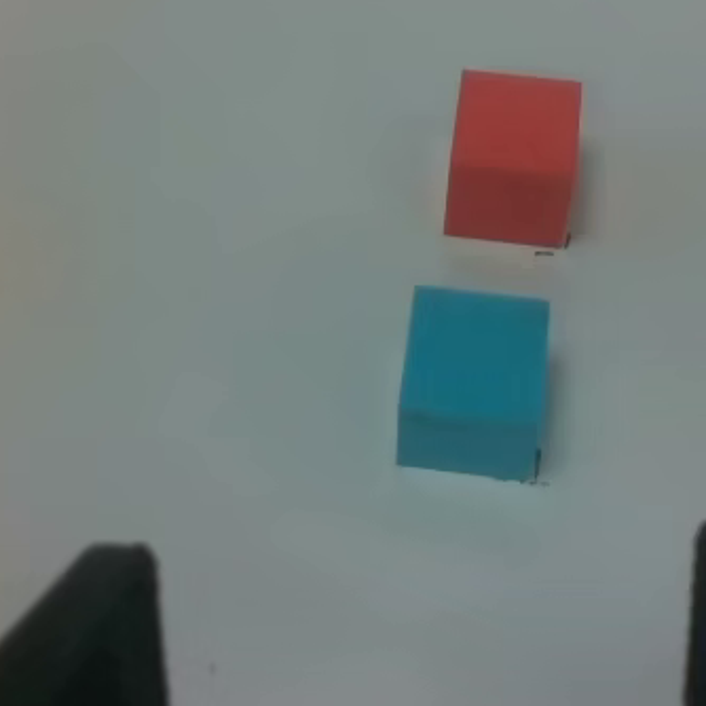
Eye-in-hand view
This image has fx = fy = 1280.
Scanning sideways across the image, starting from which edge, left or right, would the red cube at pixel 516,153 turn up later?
Left

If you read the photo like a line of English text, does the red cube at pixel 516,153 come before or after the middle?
After

